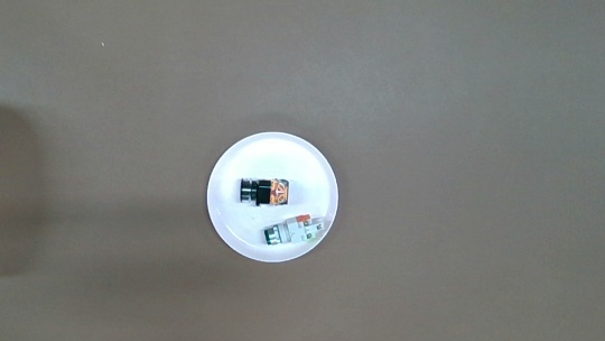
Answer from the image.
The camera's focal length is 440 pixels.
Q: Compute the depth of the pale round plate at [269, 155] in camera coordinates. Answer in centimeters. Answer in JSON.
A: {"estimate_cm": 61.5}
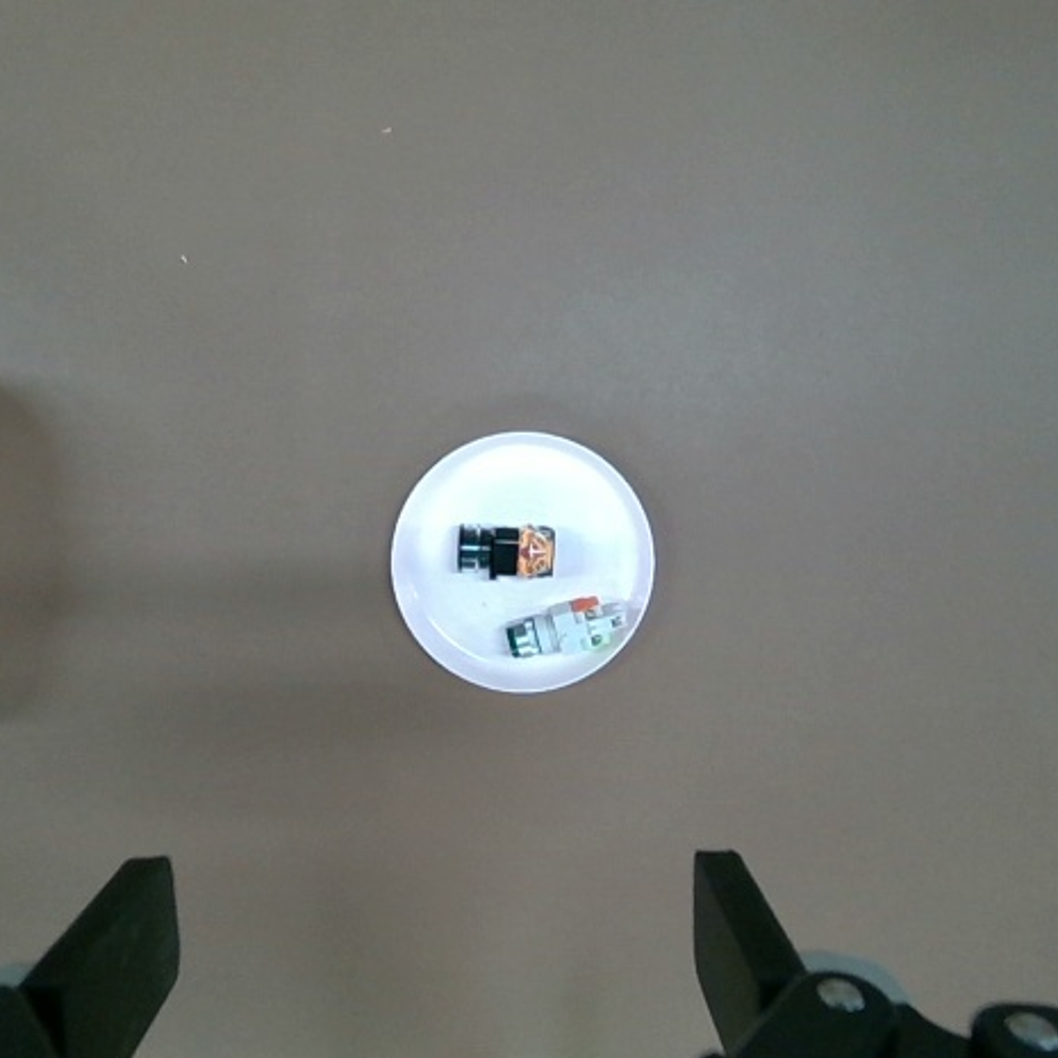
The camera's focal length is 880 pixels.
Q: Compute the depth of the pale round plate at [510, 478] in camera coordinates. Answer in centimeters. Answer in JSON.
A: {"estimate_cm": 62.5}
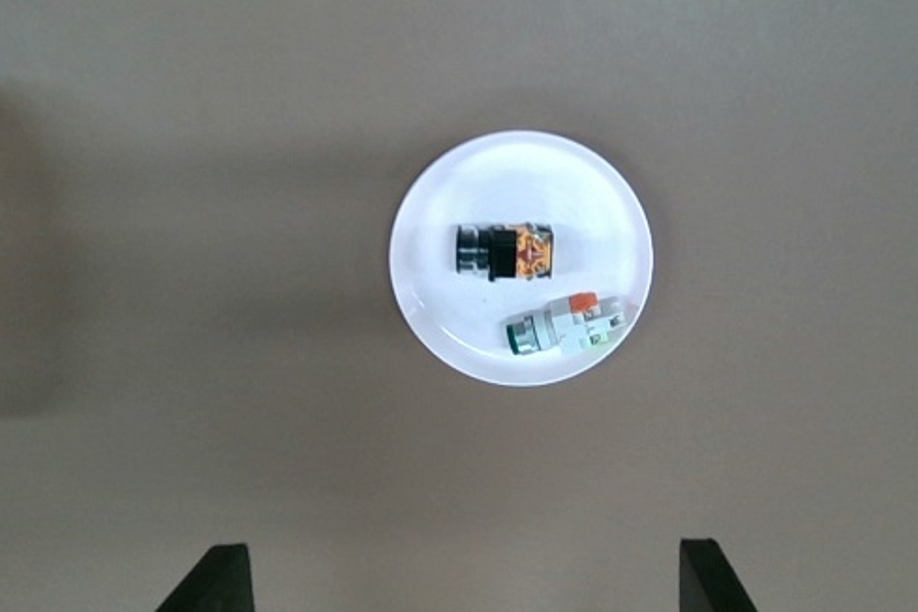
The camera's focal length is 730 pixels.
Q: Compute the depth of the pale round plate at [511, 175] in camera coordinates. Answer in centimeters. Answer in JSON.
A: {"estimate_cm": 50.7}
